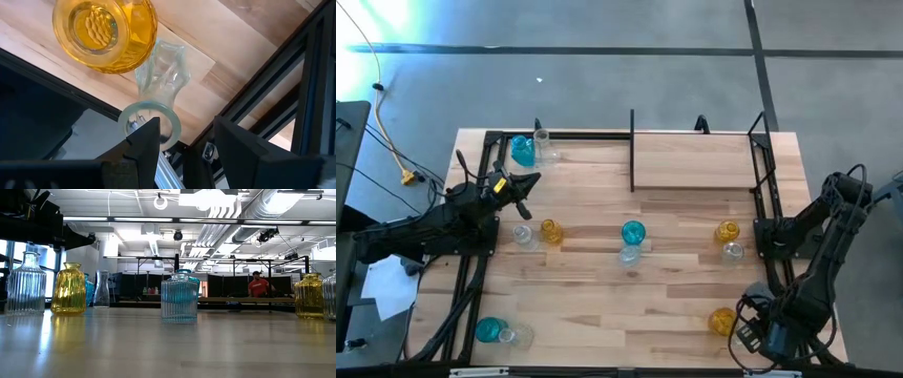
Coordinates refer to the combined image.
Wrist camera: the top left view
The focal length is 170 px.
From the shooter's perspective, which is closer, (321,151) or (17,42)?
(321,151)

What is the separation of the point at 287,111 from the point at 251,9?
5.07 inches

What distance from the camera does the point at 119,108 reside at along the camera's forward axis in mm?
240

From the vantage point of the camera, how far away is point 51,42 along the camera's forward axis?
0.200 meters

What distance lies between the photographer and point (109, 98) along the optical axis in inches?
9.18

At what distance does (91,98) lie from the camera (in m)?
0.233

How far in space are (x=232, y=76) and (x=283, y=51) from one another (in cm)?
5.9

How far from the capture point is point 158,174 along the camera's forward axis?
21.5 cm

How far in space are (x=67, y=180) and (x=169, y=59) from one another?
0.570 feet

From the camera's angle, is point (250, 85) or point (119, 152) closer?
point (119, 152)

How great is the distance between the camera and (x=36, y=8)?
184 millimetres

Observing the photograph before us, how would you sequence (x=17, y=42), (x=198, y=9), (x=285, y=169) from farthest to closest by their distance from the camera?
1. (x=17, y=42)
2. (x=198, y=9)
3. (x=285, y=169)

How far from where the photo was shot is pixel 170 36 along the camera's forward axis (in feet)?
0.630

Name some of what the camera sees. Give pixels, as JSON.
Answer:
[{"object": "clear vase", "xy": [160, 79]}, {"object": "yellow vase", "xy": [106, 31]}]

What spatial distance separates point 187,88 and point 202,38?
0.064 metres

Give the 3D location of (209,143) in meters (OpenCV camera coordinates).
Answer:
(0.053, 0.067, 0.236)

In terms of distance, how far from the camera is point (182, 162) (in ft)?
0.836

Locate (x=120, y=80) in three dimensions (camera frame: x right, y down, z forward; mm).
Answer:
(-66, -19, 219)
